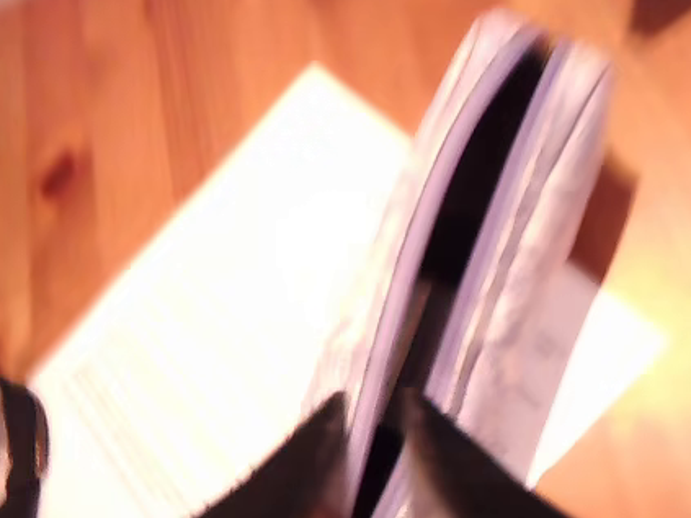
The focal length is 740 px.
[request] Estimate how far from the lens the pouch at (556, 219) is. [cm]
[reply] 19.1 centimetres
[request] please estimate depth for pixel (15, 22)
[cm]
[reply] 40.0 centimetres
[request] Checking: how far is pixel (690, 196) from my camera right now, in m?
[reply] 0.250 metres
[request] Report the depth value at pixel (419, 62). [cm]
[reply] 30.0 centimetres
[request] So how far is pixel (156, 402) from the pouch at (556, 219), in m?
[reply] 0.197 metres
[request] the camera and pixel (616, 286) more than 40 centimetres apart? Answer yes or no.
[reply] no
